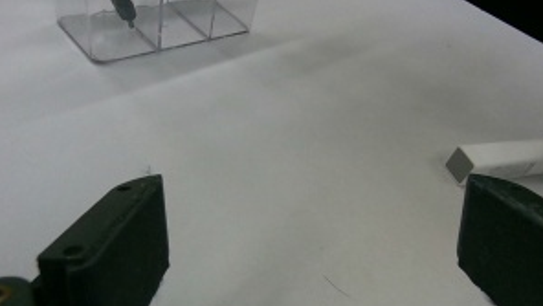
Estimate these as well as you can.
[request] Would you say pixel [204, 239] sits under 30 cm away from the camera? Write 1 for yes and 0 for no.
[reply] 1
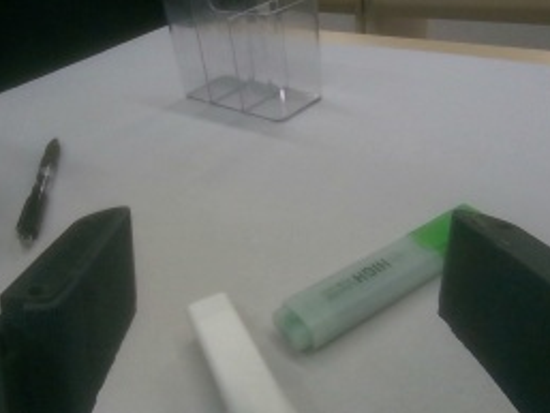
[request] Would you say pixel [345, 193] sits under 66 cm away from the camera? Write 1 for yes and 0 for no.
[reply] 1
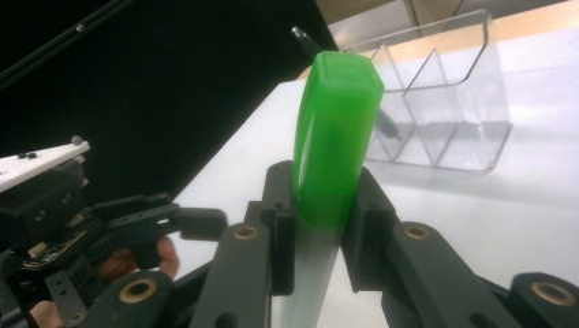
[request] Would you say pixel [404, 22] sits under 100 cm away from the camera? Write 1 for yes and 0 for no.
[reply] 0
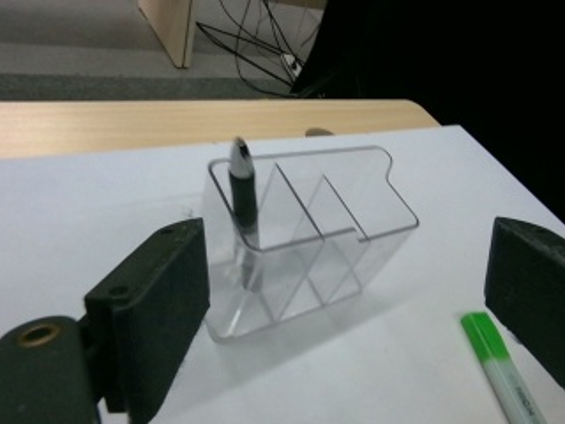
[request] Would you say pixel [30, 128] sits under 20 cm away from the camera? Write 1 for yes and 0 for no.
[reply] 0
